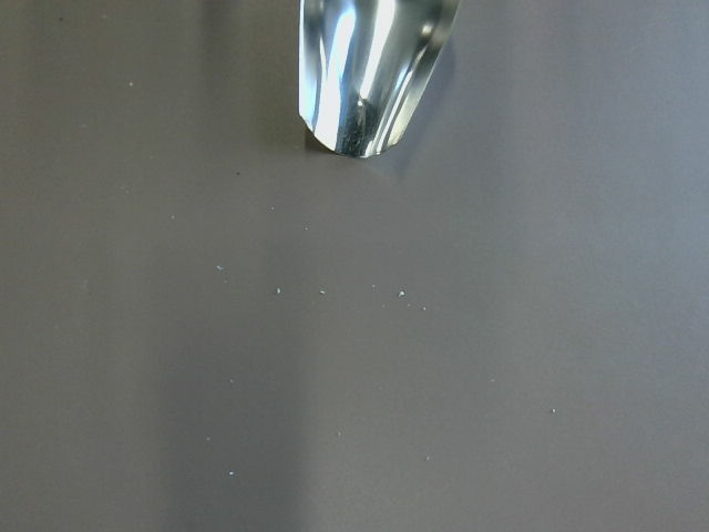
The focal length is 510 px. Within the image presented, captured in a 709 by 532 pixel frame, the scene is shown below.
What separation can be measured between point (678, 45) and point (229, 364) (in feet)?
1.220

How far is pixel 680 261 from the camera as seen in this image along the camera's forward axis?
1.106 feet

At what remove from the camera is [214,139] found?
13.78 inches

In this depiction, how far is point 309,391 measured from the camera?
33.7 cm

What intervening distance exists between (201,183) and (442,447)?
0.779 feet

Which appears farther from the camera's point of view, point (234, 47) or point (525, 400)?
point (234, 47)

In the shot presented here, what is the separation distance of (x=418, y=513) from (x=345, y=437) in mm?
67

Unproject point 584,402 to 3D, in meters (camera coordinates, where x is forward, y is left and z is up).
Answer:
(0.332, -0.148, -0.090)

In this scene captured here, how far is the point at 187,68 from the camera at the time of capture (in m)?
0.354

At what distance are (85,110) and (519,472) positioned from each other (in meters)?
0.379

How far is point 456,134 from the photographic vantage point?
13.64 inches

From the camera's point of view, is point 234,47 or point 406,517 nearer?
point 406,517

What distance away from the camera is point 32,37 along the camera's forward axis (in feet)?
1.176

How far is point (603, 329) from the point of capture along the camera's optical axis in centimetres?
33.5

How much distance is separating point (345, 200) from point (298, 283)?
64 mm

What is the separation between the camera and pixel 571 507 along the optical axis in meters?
0.328

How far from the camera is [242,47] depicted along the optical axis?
35.5cm

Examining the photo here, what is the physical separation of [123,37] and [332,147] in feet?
0.558

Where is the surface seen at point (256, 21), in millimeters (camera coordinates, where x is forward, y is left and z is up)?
(356, 69, 169)

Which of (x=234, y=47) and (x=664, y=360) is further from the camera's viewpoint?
(x=234, y=47)

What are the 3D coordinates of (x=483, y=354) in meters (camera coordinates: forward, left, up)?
(0.336, -0.084, -0.059)
